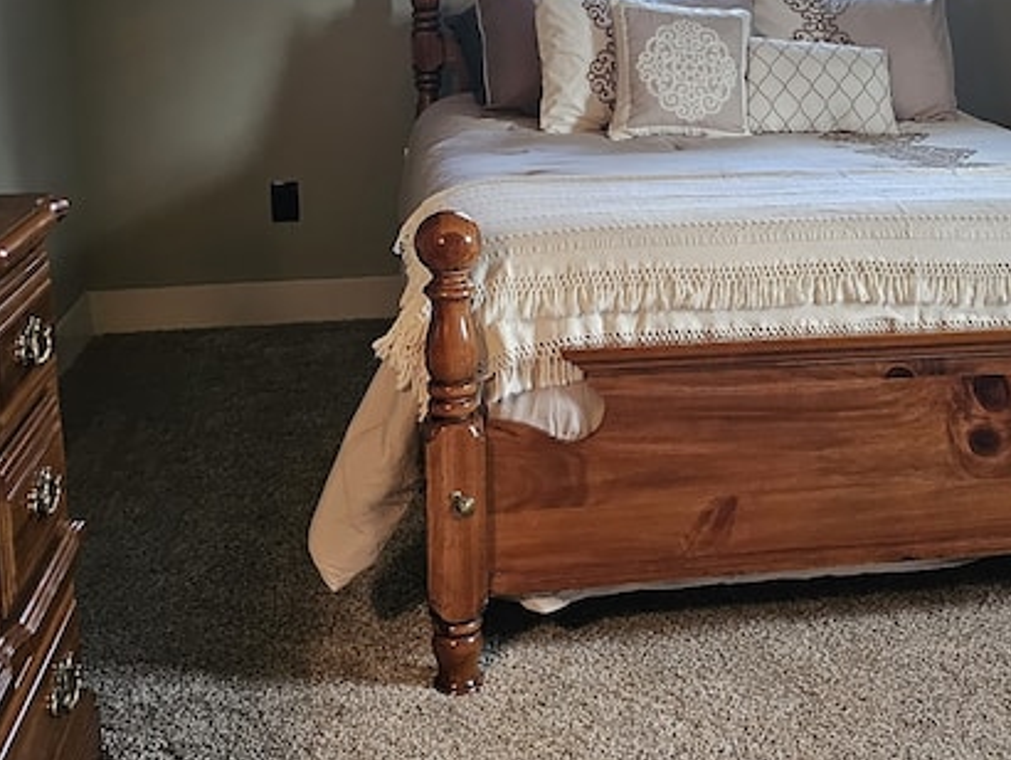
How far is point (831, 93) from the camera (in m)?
3.352
